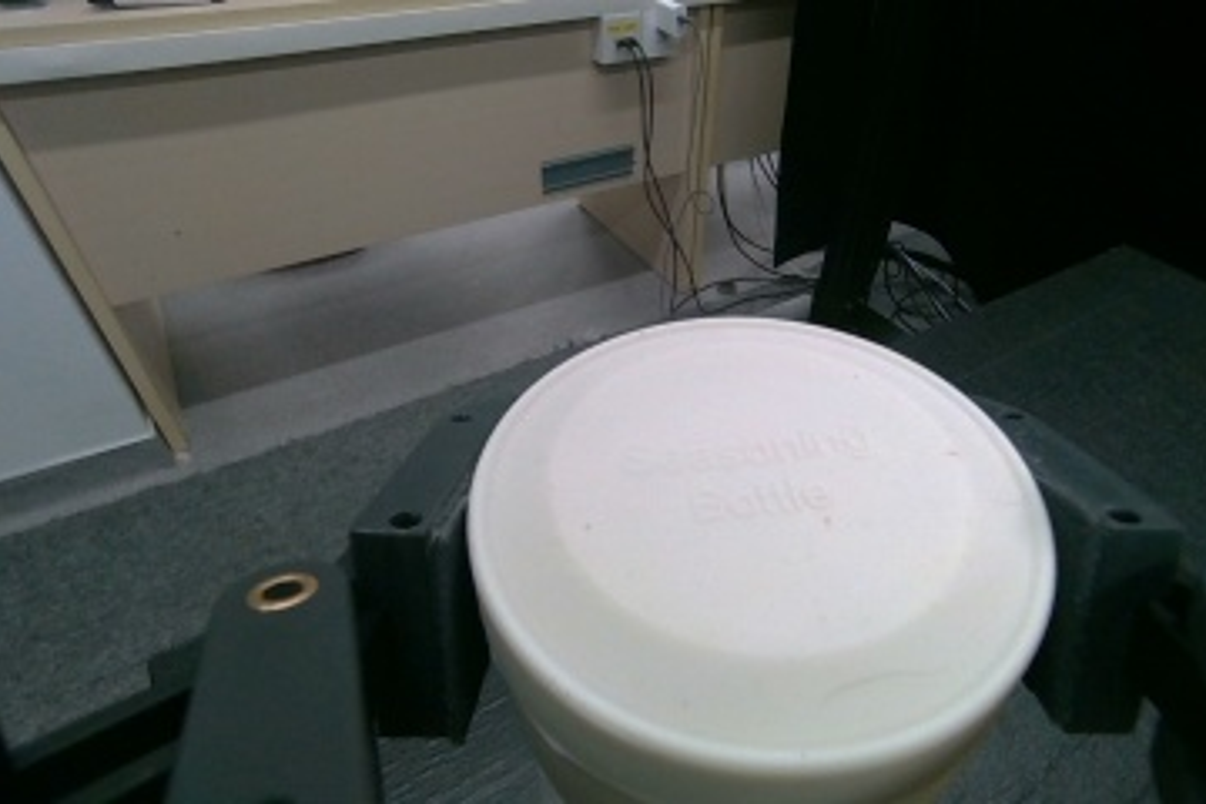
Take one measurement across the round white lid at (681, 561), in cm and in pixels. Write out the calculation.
Physical span: about 5.6 cm
Edges: (470, 561), (1053, 561)
Span in the image = 1053 - 470 = 583 px
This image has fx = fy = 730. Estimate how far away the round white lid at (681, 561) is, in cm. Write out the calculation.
Depth = focal length * physical span / span in the image = 730 * 5.6 / 583 = 7.0 cm
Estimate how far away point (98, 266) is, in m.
1.201
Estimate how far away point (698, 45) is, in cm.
140.7
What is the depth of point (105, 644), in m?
1.170
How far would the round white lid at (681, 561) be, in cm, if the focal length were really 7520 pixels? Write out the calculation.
Depth = focal length * physical span / span in the image = 7520 * 5.6 / 583 = 72.2 cm
